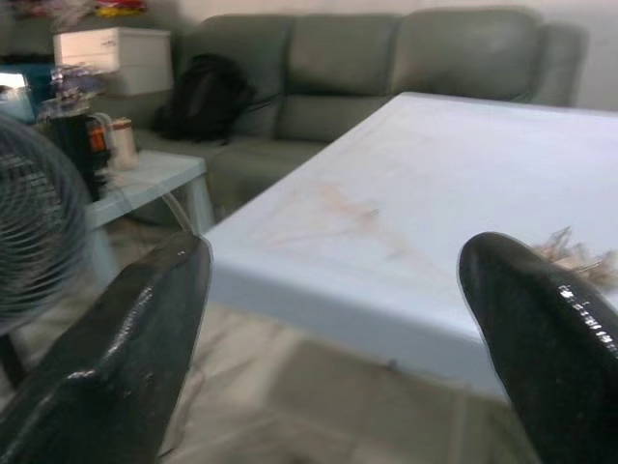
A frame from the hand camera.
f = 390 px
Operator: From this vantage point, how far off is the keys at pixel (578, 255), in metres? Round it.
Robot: Roughly 0.29 metres
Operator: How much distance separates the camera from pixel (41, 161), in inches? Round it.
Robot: Roughly 17 inches
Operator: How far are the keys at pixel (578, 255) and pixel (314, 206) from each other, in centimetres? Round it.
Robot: Roughly 21 centimetres
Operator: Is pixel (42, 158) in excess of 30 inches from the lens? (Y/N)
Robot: N
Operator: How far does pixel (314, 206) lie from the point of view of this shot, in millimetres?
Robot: Roughly 370 millimetres
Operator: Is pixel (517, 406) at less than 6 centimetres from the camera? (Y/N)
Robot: N
